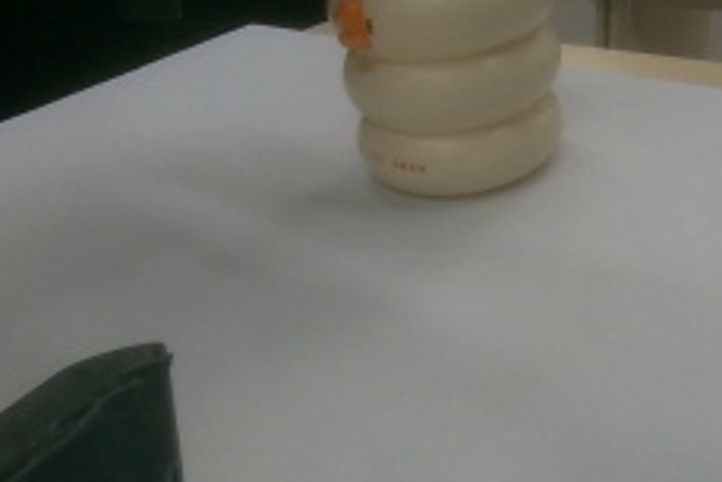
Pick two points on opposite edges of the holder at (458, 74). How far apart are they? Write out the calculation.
Actual size ≈ 9.5 cm
Edges: (345, 69), (556, 69)
Size in the image = 556 - 345 = 211 px
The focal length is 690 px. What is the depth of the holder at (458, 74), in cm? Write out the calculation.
Distance from the camera = focal length × actual size / size in the image = 690 × 9.5 / 211 = 31.1 cm
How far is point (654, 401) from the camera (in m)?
0.215
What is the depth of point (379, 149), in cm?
32.4
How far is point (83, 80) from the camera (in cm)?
59.6
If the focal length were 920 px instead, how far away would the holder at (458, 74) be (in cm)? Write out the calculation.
Distance from the camera = focal length × actual size / size in the image = 920 × 9.5 / 211 = 41.4 cm
